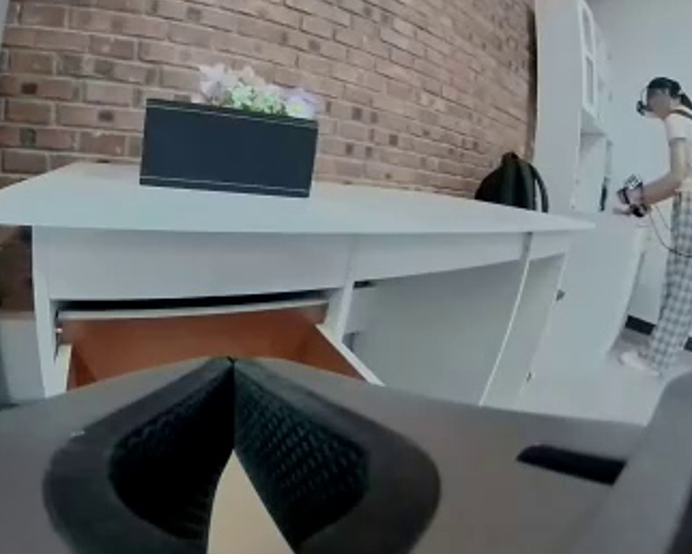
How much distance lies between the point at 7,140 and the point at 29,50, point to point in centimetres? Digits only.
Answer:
21.5
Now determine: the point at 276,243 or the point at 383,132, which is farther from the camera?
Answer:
point at 383,132
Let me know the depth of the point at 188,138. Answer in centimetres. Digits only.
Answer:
28.6
